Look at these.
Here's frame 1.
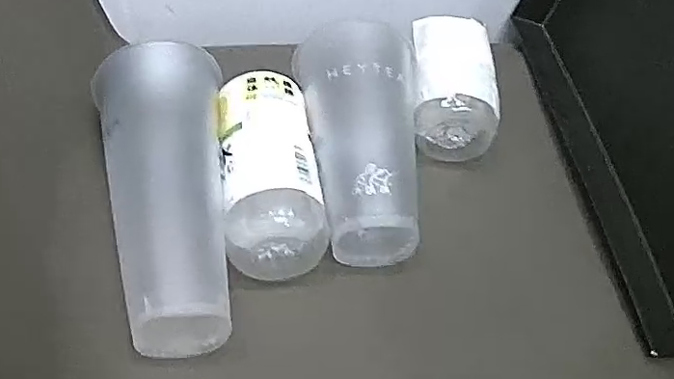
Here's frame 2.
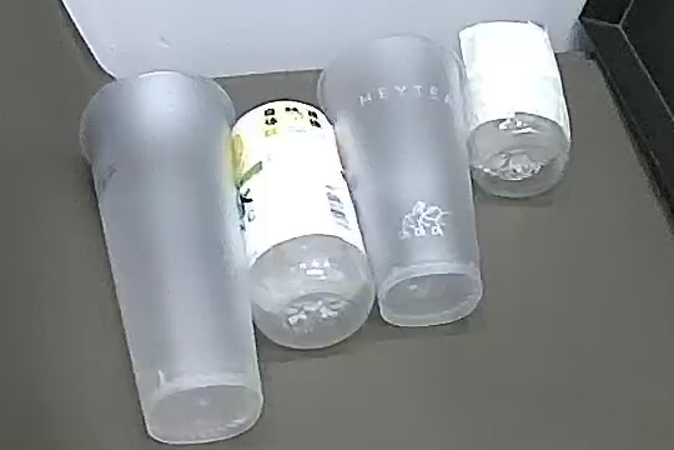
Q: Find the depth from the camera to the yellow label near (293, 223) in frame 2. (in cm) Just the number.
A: 42.5
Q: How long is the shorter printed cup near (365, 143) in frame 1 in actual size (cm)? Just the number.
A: 15.6
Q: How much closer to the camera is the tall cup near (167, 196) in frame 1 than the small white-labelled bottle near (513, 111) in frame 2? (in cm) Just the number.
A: 11.1
